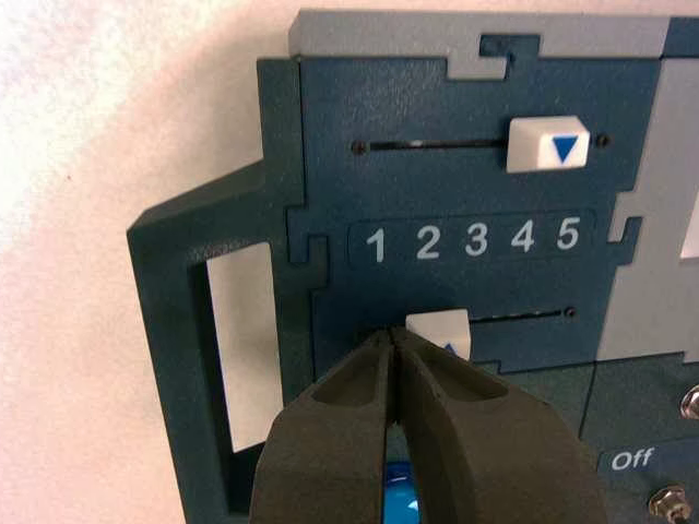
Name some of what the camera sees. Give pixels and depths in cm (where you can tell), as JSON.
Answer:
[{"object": "bottom slider", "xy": [440, 331]}, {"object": "top slider", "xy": [546, 143], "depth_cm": 11.5}]

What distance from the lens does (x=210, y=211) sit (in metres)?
0.12

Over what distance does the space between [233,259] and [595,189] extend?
0.15 meters

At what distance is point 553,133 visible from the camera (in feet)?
0.38

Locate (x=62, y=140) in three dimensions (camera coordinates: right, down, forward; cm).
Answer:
(-11.6, -4.9, 19.3)

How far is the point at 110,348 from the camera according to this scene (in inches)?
9.07

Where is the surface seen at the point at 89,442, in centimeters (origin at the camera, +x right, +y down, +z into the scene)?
(-13.6, 9.5, 24.9)

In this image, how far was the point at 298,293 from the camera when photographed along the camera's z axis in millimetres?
137

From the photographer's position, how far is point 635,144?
0.14 meters

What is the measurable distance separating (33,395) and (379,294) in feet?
0.65

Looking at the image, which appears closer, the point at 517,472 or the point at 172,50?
the point at 517,472

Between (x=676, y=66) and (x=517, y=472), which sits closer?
(x=517, y=472)

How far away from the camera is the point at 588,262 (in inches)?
5.85

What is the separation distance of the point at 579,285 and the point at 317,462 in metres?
0.12

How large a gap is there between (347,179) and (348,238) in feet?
0.06

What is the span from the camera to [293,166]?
0.403 ft

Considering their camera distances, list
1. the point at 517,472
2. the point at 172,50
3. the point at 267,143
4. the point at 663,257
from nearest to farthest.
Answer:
the point at 517,472, the point at 267,143, the point at 663,257, the point at 172,50

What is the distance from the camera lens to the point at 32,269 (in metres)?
0.21
